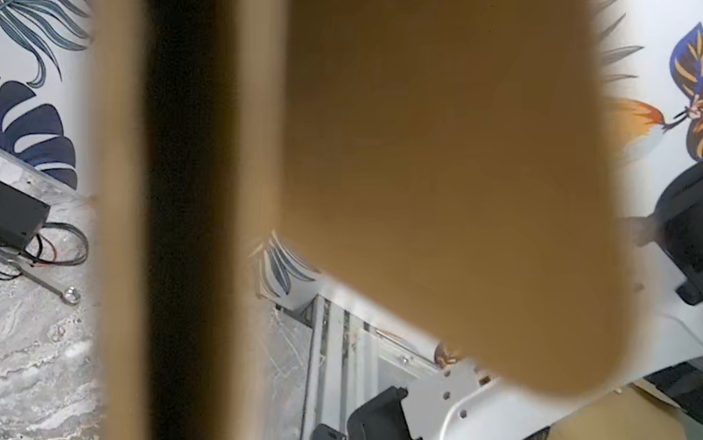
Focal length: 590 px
Input: Depth estimate for the spot at 635,119, please.
Options: 685 mm | 338 mm | 166 mm
Output: 685 mm
Input: Say whether the spot at 316,357 is located less than 300 mm from the camera that shot this.
Options: Yes | No
Output: No
Input: Let me check the distance from the spot at 316,357 to the spot at 697,323.
Options: 408 mm | 896 mm
Output: 408 mm
Input: what depth is the spot at 697,323 at
Options: 181 mm | 392 mm | 267 mm | 124 mm
Output: 392 mm
Input: Camera-to-spot at 417,401 range?
Options: 309 mm | 484 mm
Output: 484 mm
Input: What is the distance between the spot at 656,137 and the spot at 17,60, measured point to point?
Options: 1289 mm | 4363 mm | 2372 mm | 701 mm
Output: 701 mm
Input: Judging from the image, how far is the spot at 635,119 from the spot at 417,401?
Options: 771 mm | 364 mm | 81 mm | 172 mm
Output: 364 mm
